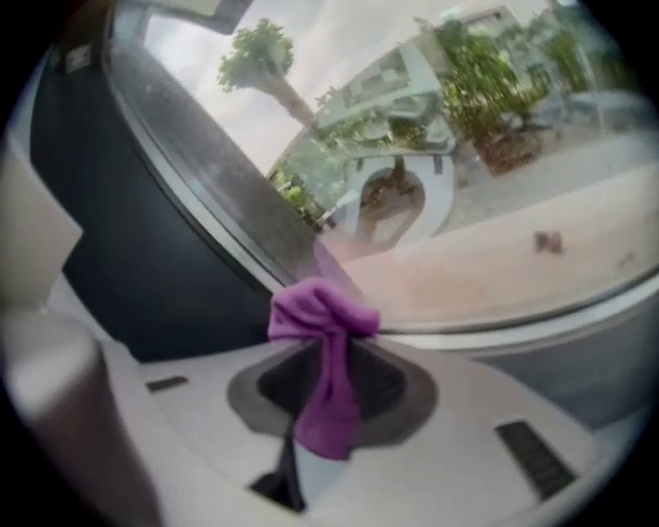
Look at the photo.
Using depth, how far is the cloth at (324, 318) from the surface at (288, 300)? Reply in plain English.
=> About 0.028 meters apart.
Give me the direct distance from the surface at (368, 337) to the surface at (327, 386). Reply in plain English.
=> Approximately 0.052 meters.
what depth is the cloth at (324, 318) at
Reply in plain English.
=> I'd say 0.101 meters.
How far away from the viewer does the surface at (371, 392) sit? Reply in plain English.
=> 0.075 meters, roughly.
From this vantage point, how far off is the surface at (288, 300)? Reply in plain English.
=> Somewhere near 0.102 meters.
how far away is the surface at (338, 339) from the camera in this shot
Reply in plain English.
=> I'd say 0.103 meters.
